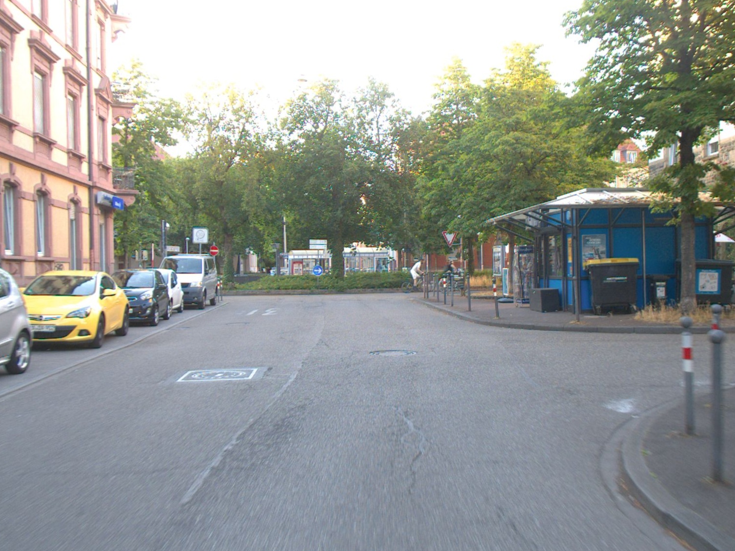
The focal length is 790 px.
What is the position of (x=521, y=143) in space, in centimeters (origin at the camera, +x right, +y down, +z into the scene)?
(566, -462, 2895)

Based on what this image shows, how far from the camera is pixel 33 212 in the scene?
81.1 ft

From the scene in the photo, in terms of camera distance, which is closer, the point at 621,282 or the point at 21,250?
the point at 621,282

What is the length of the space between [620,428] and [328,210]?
4104 centimetres

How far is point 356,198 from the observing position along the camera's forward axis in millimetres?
45065

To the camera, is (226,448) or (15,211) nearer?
(226,448)

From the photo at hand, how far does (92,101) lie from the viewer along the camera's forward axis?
3087cm

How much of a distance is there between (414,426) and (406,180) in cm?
3960

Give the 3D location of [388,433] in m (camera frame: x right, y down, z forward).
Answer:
(0.19, 1.38, 7.23)

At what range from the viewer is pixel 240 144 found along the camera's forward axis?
4496cm

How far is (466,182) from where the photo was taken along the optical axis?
106ft

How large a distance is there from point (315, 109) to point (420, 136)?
269 inches

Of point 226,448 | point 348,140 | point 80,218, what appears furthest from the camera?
point 348,140

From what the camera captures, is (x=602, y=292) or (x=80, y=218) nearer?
(x=602, y=292)

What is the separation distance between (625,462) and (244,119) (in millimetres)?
42435

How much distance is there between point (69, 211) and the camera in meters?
28.2

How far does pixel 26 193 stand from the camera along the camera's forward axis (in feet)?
79.4

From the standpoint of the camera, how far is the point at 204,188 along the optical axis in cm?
4481

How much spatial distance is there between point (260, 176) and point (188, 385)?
4123 centimetres

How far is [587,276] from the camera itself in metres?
20.4

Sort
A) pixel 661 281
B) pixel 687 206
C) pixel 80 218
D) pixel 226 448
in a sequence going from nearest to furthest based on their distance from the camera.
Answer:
pixel 226 448
pixel 687 206
pixel 661 281
pixel 80 218

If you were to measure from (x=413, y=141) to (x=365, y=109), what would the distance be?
3.40 metres

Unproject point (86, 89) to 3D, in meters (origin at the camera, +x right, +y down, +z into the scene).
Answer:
(-10.93, -6.90, 30.50)
